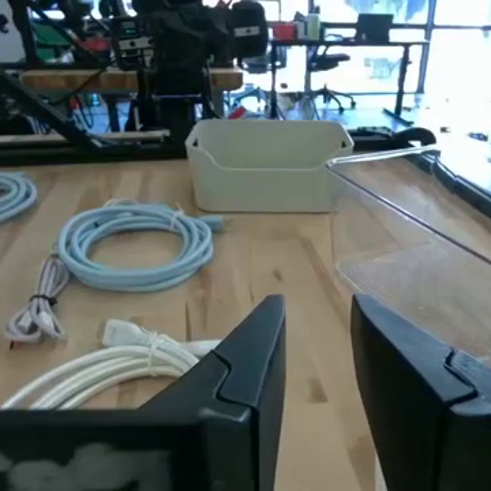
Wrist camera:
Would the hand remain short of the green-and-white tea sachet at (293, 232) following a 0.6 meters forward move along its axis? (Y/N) No green-and-white tea sachet in view
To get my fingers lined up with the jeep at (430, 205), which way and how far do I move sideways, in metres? No jeep in this image
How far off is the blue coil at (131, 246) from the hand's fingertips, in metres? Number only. 0.39
